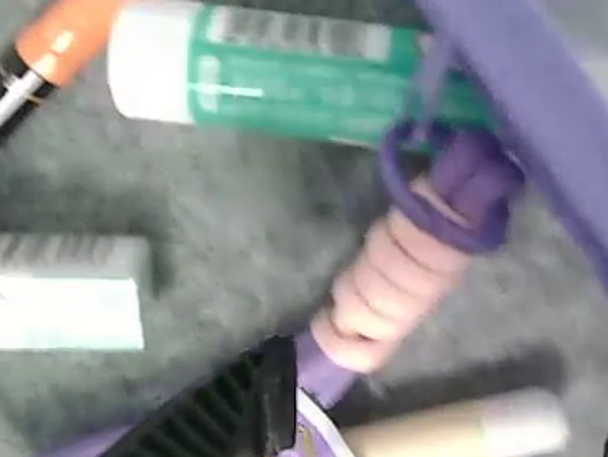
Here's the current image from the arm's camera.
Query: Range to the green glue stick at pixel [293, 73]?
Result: 5 inches from the camera.
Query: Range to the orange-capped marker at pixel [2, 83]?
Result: 5 inches from the camera.
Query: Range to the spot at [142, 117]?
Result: 5 inches from the camera.
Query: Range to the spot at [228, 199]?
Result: 6 inches from the camera.
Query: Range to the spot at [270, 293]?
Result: 6 inches from the camera.
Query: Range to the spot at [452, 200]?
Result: 5 inches from the camera.
